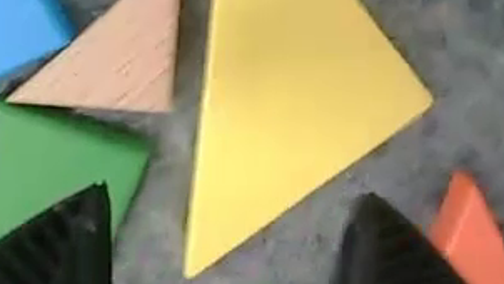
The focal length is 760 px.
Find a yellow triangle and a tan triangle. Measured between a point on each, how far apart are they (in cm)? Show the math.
Yellow triangle: at (309, 89), depth ≈ 15.9 cm
Tan triangle: at (119, 60), depth ≈ 15.6 cm
Gap across the image ≈ 4.0 cm
Depth gap = 15.9 − 15.6 = 0.3 cm
Total distance = √(gap across the image² + depth gap²) = √(4.0² + 0.3²) = 4.0 cm
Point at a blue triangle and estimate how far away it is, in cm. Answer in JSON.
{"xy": [9, 19], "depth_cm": 15.3}
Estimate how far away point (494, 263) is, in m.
0.170
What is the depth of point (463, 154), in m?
0.169
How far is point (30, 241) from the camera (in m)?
0.107
